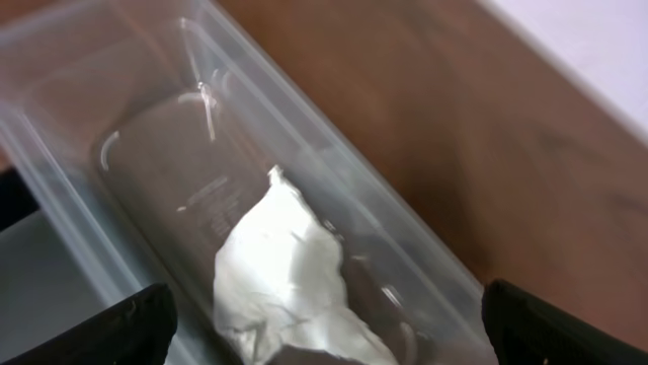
Is the tool tip left of the silver foil wrapper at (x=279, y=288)? Format: JSON
Answer: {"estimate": false}
Distance from the jaw tips to the silver foil wrapper along the approach axis? (Unit: cm) Format: JSON
Answer: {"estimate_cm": 9.5}
